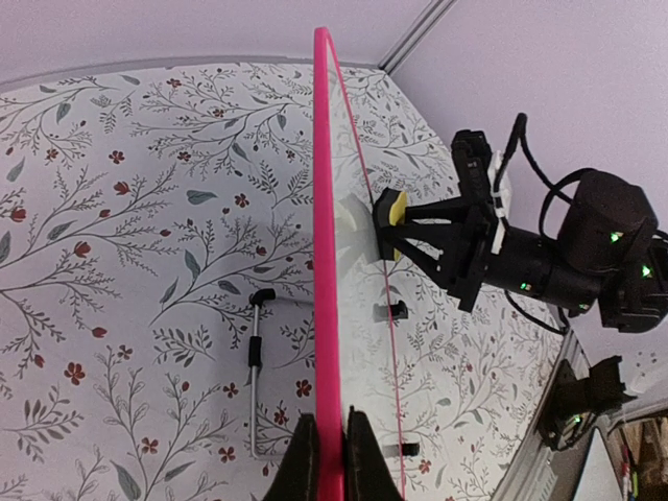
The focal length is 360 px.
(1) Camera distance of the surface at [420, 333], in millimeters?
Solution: 412 millimeters
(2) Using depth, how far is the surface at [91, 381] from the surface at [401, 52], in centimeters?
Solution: 82.2 centimeters
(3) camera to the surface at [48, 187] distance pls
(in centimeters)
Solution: 25.6 centimeters
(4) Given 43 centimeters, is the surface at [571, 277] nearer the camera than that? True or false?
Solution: true
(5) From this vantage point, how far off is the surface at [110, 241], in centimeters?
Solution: 27.2 centimeters
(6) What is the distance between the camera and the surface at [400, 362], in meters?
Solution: 0.377 meters
